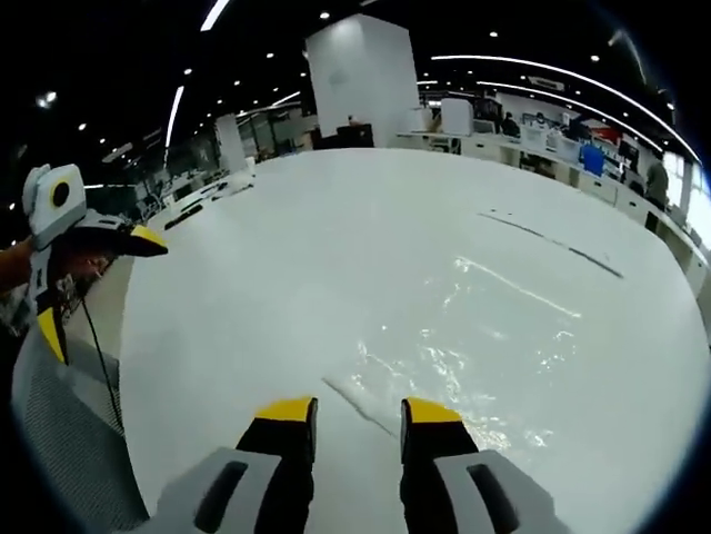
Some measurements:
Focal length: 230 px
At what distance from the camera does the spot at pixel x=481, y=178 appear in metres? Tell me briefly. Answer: About 0.542 m from the camera.
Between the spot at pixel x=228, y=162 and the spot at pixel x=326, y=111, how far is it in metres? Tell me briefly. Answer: Straight line: 3.330 m.
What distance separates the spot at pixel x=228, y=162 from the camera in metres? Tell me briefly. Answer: Somewhere near 4.235 m.
